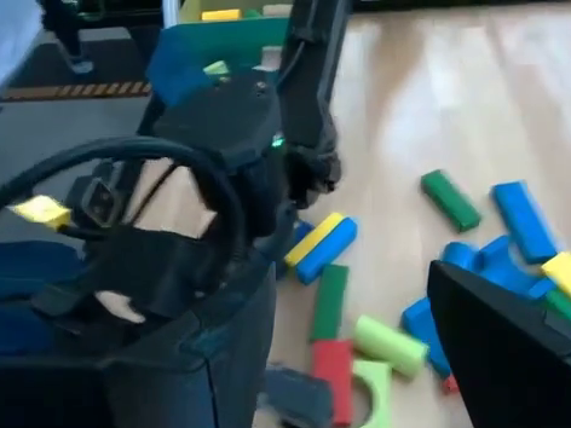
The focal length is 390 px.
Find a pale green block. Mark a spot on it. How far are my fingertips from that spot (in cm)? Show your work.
Where the fingertips would meet: at (351, 285), depth ≈ 10.9 cm
Pale green block: at (380, 340), depth ≈ 32.0 cm
Ahead = object depth − fingertip depth = 32.0 − 10.9 = 21.1 cm
Right of the fingertips ≈ 4.4 cm
Down from the fingertips ≈ 8.1 cm
Total distance = √(ahead² + right² + down²) = √(21.1² + 4.4² + 8.1²) = 23.0 cm
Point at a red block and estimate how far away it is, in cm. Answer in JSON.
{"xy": [332, 351], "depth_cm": 31.6}
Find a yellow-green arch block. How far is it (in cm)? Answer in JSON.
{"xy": [371, 370], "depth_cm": 30.5}
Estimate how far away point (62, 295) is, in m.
0.214
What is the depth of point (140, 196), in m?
0.466
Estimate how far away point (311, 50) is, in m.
0.306
